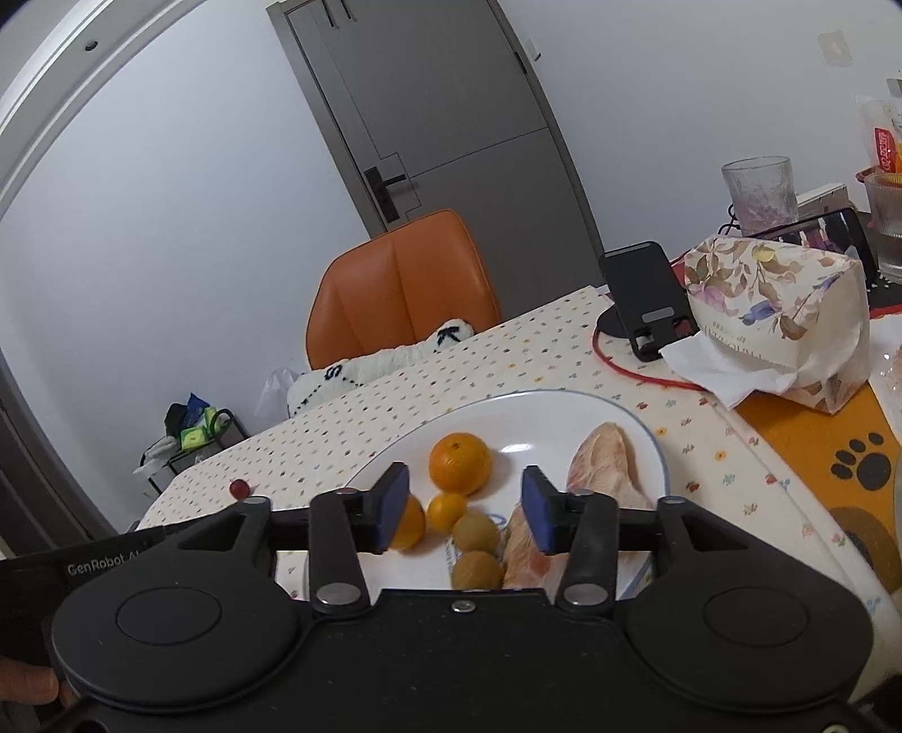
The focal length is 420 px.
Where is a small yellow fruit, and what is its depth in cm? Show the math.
Location: (443, 512)
Endpoints: (431, 528), (458, 494)
Apparent size = √((458 − 431)² + (528 − 494)²) = 43 px
Real size ≈ 2.5 cm
Distance = focal length × real size / apparent size = 420 × 2.5 / 43 = 24.4 cm
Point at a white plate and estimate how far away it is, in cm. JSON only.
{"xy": [543, 426], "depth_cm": 26.7}
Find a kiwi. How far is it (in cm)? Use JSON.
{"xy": [477, 571], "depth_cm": 18.5}
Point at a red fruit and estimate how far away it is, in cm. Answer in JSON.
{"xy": [239, 487], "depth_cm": 40.0}
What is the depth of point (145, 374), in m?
1.702
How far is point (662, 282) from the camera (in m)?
0.340
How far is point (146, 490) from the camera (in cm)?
171.4
